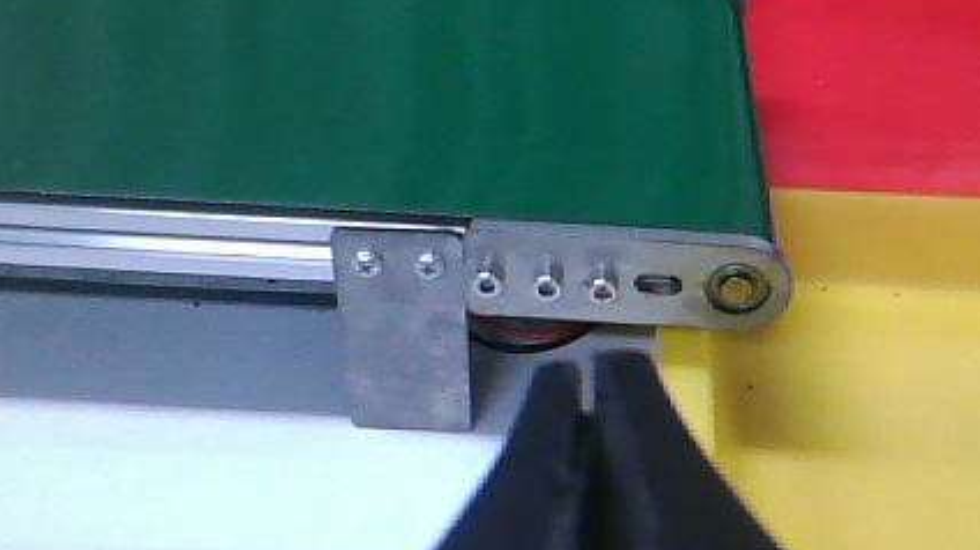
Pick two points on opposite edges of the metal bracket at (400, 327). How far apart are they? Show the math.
Physical span: about 3.3 cm
Edges: (342, 331), (464, 324)
Span in the image = sqrt((464 - 342)^2 + (331 - 324)^2) = 122 px
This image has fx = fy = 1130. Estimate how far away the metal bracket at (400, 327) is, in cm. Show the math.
Depth = focal length * physical span / span in the image = 1130 * 3.3 / 122 = 30.6 cm
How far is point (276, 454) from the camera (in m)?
0.316
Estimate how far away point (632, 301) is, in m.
0.287
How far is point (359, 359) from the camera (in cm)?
30.7
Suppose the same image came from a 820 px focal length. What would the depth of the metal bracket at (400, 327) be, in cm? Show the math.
Depth = focal length * physical span / span in the image = 820 * 3.3 / 122 = 22.2 cm
